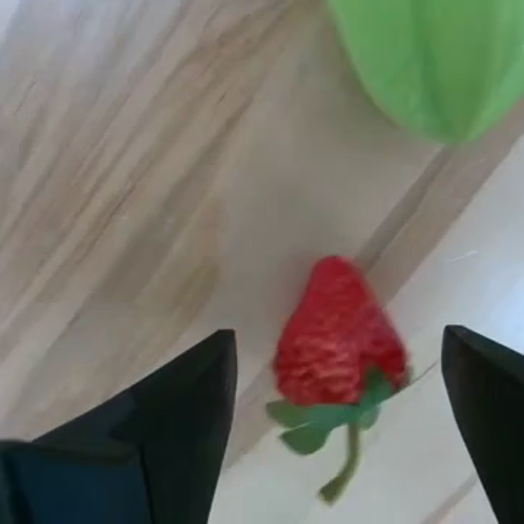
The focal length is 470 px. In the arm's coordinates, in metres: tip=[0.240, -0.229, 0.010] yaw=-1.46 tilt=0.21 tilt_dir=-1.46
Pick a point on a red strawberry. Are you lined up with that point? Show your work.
Red strawberry: at (336, 345)
Going straight down, the gripper lands at: (337, 349)
Error right in the picture ≈ -0.004 m
Error up in the picture ≈ 0.009 m
Picture right, in the arm's axes = (cos(yaw), sin(yaw)) = (cos(-1.46), sin(-1.46)) = (0.111, -0.994)
Picture up, in the arm's axes = (-sin(yaw), cos(yaw)) = (0.994, 0.111)
Move = error right × picture right + error up × picture up = -0.004 × (0.111, -0.994) + 0.009 × (0.994, 0.111) = (0.009, 0.005) m
New position = tip + move = (0.240, -0.229) + (0.009, 0.005) = (0.249, -0.224) m
Distance to move = √(0.009² + 0.005²) = 0.010 m
Lined up (within 0.02 m)? 0.010 < 0.02, so yes
